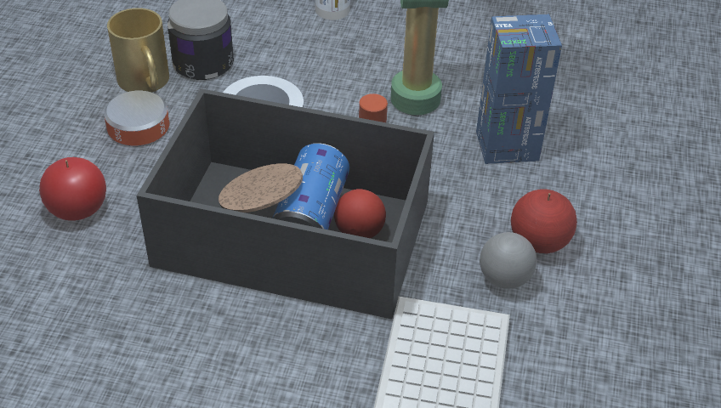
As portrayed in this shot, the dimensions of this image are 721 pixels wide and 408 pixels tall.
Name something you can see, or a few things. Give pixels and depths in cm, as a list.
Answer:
- mug (139, 53): 141.5 cm
- jar (200, 38): 143.3 cm

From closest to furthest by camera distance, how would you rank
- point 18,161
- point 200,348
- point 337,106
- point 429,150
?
1. point 200,348
2. point 429,150
3. point 18,161
4. point 337,106

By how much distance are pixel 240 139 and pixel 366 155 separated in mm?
168

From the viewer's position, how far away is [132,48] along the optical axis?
1.41 metres

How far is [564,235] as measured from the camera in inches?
48.00

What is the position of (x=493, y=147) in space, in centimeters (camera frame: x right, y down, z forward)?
(17.6, -7.5, 135.4)

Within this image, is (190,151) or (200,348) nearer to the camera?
(200,348)

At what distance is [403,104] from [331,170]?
246 millimetres

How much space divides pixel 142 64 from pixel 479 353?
2.092 feet

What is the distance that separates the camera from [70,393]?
1.10 metres

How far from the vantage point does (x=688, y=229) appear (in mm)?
1296

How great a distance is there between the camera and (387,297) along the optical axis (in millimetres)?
1158

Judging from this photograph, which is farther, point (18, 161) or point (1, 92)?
point (1, 92)

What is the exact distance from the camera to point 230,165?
4.448 ft

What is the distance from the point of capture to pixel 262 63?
59.89 inches

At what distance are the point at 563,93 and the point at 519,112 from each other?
0.654 ft

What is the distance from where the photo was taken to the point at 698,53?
1.56m

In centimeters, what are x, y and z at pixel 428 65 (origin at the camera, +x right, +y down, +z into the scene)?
(9.3, -18.9, 140.1)
